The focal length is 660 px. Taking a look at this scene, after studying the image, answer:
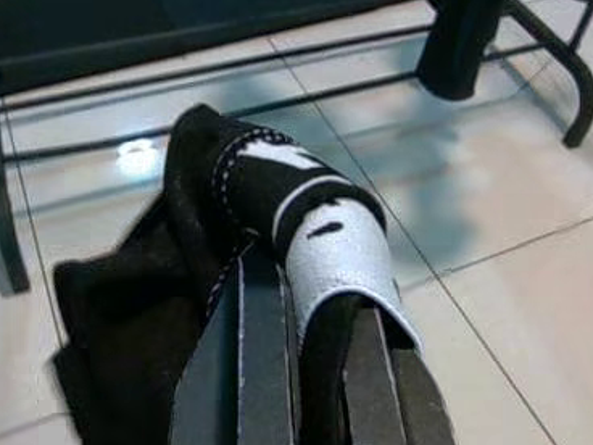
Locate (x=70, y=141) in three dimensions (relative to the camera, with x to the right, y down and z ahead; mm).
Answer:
(-380, -137, 1081)

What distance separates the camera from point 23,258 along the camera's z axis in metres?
0.941

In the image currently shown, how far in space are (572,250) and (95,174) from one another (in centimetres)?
75.9

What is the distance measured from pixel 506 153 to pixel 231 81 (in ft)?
1.666

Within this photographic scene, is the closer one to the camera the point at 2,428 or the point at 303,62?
the point at 2,428

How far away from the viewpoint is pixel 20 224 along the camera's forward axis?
97.2 centimetres

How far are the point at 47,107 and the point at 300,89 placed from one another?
0.456 meters

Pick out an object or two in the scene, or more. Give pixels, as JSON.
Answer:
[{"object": "soft black cloth garment", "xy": [142, 313]}]

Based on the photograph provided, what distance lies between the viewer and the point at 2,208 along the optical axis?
0.860m

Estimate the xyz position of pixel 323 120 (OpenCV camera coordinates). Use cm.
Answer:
(4.7, -18.4, 117.6)

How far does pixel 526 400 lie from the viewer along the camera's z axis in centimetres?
91.3

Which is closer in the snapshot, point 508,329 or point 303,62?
point 508,329

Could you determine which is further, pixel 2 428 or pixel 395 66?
pixel 395 66

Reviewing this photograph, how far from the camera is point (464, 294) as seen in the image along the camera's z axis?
3.264ft

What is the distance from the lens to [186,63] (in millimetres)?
1227

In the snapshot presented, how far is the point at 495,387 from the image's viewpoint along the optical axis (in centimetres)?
91.8

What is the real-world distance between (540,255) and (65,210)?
0.733 metres

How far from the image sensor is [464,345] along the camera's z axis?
0.947 m
